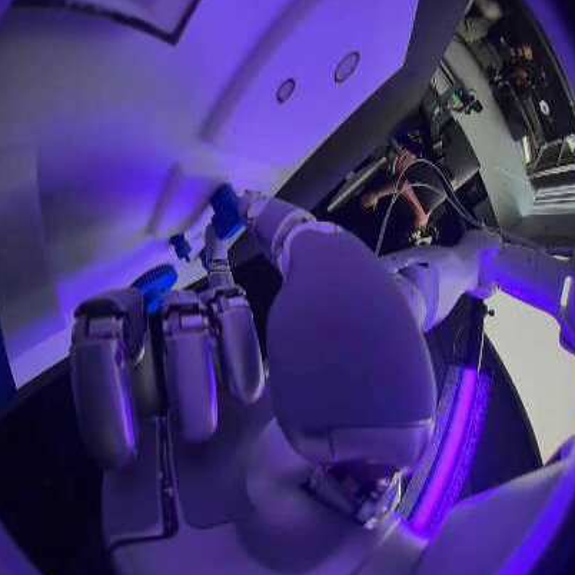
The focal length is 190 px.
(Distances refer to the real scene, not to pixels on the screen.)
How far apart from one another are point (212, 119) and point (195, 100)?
0.045 feet

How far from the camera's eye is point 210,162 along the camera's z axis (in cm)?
9.6

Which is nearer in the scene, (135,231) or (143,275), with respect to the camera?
(135,231)

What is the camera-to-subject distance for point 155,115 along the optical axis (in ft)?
0.17

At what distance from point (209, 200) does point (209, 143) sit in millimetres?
47

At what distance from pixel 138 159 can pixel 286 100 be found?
8.2 centimetres

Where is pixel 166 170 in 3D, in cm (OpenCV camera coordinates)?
(-6.0, -4.7, 7.8)

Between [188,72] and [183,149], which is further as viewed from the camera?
[183,149]

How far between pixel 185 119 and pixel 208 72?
0.02 metres

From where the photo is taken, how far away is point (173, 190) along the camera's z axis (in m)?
0.09

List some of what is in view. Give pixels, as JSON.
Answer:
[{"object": "board", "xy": [99, 100]}]

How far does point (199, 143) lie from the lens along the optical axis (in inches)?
3.16

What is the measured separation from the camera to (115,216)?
0.07 meters

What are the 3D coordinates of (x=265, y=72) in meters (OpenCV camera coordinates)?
(-0.007, -0.075, 0.063)

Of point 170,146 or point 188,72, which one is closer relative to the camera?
point 188,72

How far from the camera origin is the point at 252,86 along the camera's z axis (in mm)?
66

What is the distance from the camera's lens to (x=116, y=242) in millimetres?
85

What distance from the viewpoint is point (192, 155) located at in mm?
82
